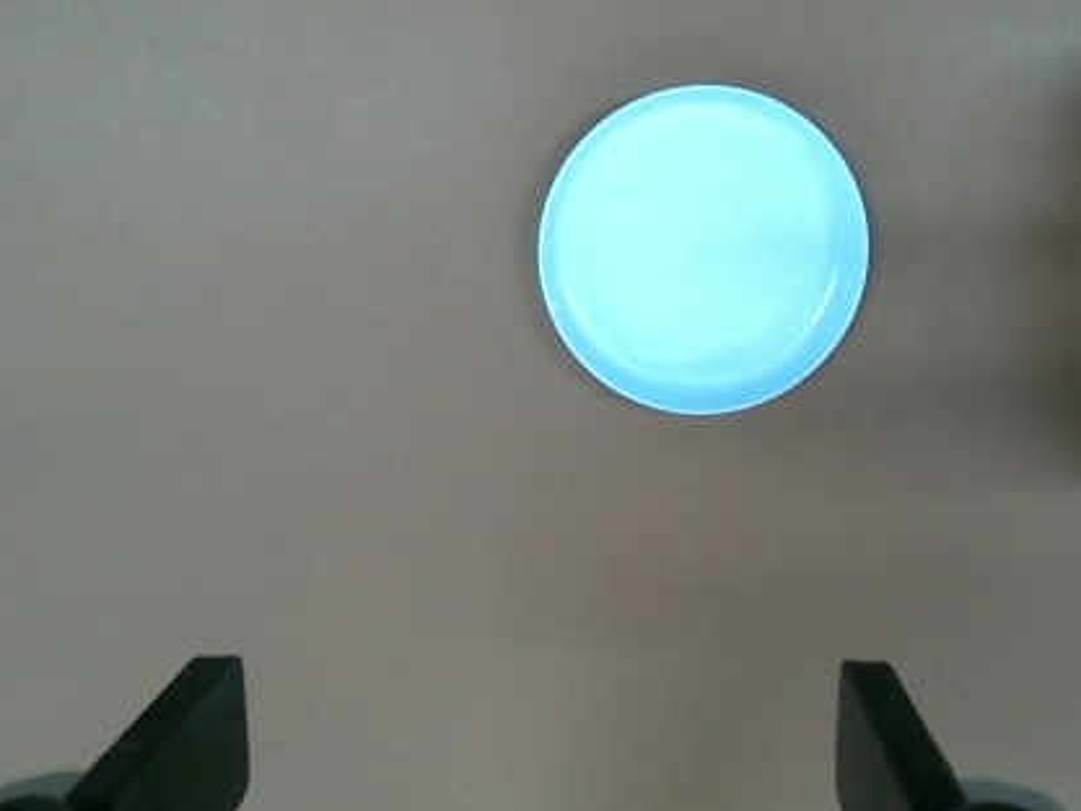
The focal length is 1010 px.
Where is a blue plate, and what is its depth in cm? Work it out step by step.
Location: (703, 234)
Opposite edges: (540, 250), (869, 250)
Apparent span = 869 - 540 = 329 px
Real span ≈ 18.6 cm
Depth = focal length * real span / apparent span = 1010 * 18.6 / 329 = 57.1 cm
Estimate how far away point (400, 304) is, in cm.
59.1
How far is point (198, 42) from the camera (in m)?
0.565
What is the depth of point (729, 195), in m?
0.570
